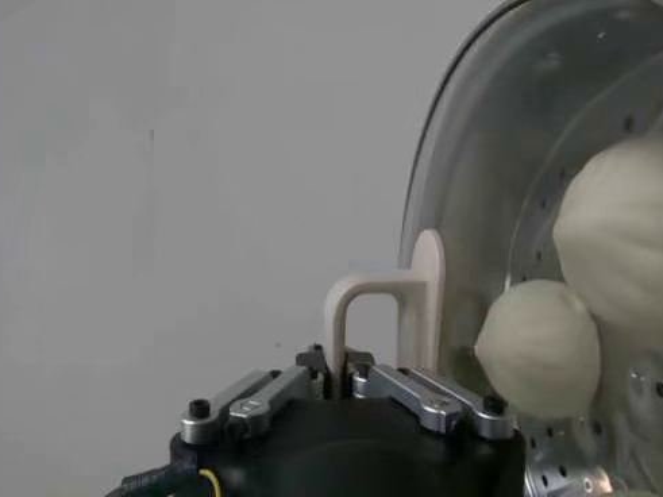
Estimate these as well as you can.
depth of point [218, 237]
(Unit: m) about 0.479 m
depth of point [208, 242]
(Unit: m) about 0.479 m
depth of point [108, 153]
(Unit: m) about 0.466 m
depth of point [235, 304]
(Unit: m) about 0.486 m
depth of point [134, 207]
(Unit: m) about 0.472 m
